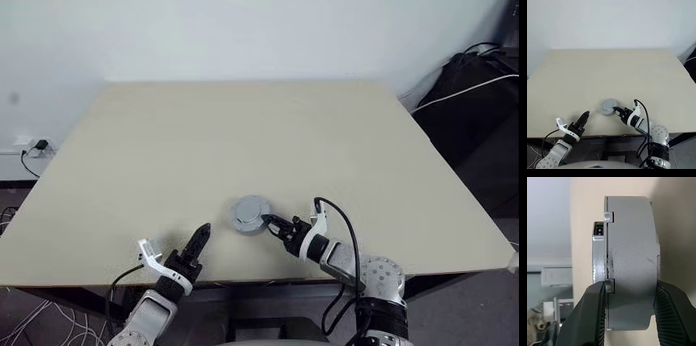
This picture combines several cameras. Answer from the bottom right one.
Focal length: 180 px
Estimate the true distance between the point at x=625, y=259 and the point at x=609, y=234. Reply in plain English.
The Euclidean distance from the point at x=625, y=259 to the point at x=609, y=234 measures 0.6 inches.

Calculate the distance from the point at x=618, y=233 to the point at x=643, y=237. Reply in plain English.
The vector from the point at x=618, y=233 to the point at x=643, y=237 has a length of 0.5 inches.

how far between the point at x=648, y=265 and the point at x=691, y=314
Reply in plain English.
From the point at x=648, y=265 to the point at x=691, y=314 it is 1.2 inches.

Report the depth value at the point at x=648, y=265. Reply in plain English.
The camera's distance to the point at x=648, y=265 comes out to 3.5 inches.

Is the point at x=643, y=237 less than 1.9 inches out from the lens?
No

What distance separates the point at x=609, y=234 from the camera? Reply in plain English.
The range from the camera to the point at x=609, y=234 is 3.7 inches.

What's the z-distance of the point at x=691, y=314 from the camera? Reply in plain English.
Measured from the camera, the point at x=691, y=314 is 2.7 inches away.

